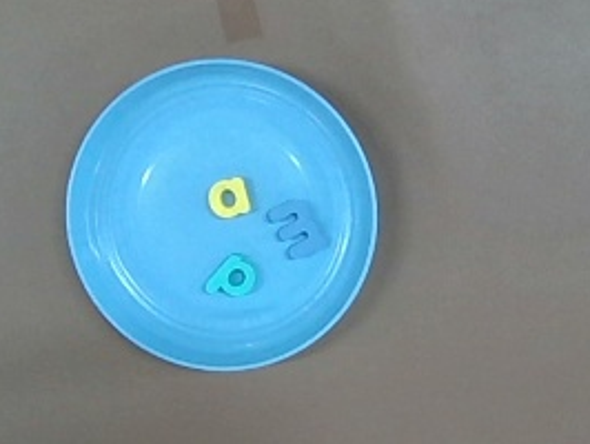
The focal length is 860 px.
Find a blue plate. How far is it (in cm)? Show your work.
Location: (218, 285)
Edges: (67, 215), (375, 215)
Size in pixels = 375 - 67 = 308 px
Physical size ≈ 19.6 cm
Depth = focal length × physical size / size in pixels = 860 × 19.6 / 308 = 54.7 cm
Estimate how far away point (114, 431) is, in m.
0.590
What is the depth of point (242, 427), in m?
0.588
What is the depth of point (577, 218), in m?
0.564
